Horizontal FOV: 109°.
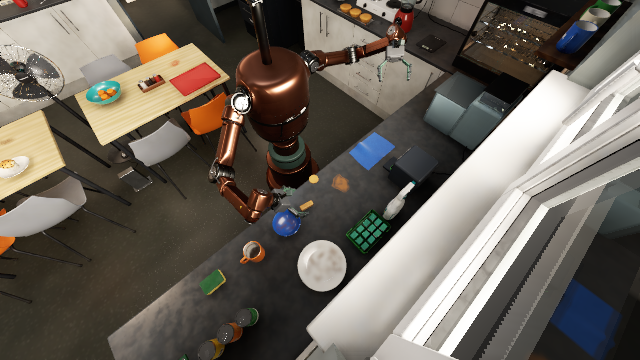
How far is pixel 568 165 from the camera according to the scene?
0.447 m

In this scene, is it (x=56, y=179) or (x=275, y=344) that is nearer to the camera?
(x=275, y=344)

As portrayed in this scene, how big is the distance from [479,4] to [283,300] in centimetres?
257.8

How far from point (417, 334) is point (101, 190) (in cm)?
256.4

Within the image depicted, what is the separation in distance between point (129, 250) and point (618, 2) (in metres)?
3.463

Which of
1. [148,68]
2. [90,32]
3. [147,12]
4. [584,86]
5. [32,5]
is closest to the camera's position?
[584,86]

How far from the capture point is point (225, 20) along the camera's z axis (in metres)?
3.897

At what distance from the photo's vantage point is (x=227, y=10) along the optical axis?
406.0cm

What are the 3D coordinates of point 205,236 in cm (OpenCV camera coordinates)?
(-104.2, 51.4, 208.5)

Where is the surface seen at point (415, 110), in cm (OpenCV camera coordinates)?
(65.3, -47.5, 156.8)

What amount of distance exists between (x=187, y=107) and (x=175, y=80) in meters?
0.975

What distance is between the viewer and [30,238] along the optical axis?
2.108m

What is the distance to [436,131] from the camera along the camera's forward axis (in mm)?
1475

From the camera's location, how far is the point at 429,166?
1.155 m

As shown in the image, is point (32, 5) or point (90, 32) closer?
point (32, 5)

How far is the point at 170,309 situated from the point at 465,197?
49.14 inches

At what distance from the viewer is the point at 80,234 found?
211.7 centimetres

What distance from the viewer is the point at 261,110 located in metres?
1.226

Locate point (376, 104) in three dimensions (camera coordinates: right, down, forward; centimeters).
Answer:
(64.4, -86.1, 261.4)

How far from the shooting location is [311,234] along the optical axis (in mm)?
1164

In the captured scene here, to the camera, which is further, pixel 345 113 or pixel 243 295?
pixel 345 113

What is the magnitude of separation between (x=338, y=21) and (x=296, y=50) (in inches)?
51.32

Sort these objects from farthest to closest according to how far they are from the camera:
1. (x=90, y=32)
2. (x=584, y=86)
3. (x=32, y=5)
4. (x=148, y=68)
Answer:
1. (x=90, y=32)
2. (x=32, y=5)
3. (x=148, y=68)
4. (x=584, y=86)
